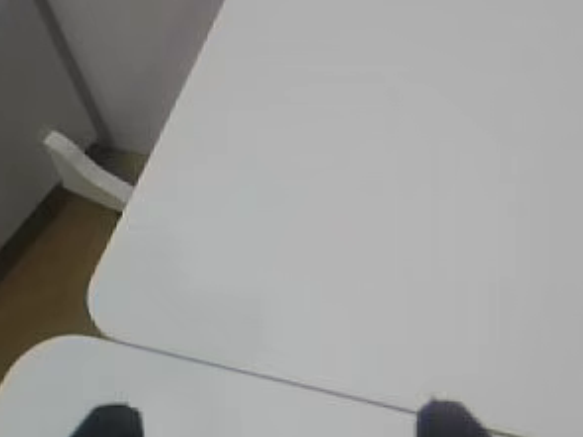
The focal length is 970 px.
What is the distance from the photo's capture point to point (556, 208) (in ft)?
1.479

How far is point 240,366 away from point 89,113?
1.021m

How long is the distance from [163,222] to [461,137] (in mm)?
153

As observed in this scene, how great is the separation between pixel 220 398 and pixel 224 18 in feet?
0.761

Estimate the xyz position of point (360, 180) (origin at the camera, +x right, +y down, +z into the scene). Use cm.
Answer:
(3.4, -1.8, 47.4)

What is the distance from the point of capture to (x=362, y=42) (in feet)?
1.729

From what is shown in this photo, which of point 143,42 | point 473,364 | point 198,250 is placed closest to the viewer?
point 473,364

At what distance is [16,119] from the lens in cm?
125.6

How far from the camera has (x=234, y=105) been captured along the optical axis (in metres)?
0.513

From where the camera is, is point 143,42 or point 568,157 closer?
point 568,157

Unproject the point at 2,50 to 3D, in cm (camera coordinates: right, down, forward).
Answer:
(-35.5, -20.7, 119.0)

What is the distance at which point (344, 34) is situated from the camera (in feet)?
1.745

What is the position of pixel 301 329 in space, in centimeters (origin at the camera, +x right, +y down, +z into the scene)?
(0.4, 4.9, 43.2)

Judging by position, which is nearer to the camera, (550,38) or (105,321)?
(105,321)

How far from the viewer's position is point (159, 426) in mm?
417

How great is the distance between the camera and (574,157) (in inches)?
18.36

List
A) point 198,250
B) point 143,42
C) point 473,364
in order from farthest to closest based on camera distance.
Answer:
1. point 143,42
2. point 198,250
3. point 473,364

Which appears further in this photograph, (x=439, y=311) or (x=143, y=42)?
(x=143, y=42)

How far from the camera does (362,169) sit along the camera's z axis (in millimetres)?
478

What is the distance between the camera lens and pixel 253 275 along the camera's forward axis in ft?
1.481

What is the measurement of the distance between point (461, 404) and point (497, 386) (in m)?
0.017

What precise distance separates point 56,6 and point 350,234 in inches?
34.66

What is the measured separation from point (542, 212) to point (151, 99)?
0.933m
